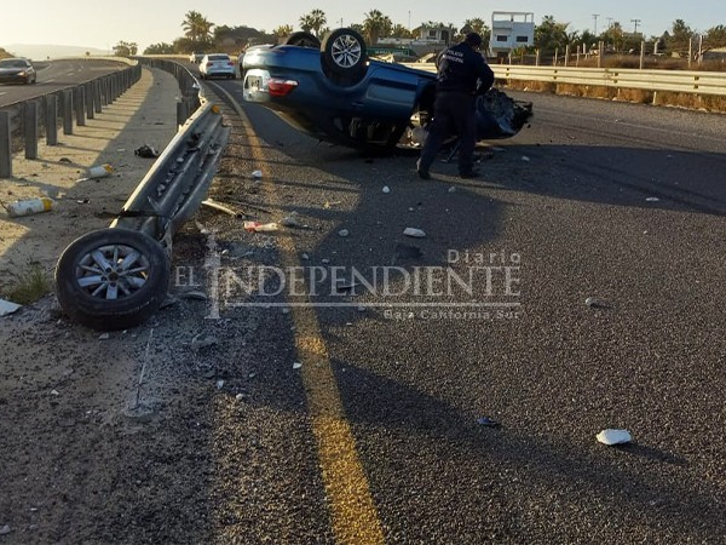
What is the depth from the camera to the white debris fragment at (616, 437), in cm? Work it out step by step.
Opposite edges: (596, 437), (632, 437)
Physical size across the view ≈ 14.3 cm
Apparent size = 632 - 596 = 36 px
Focal length ≈ 910 px
Depth = focal length × physical size / apparent size = 910 × 14.3 / 36 = 361.5 cm
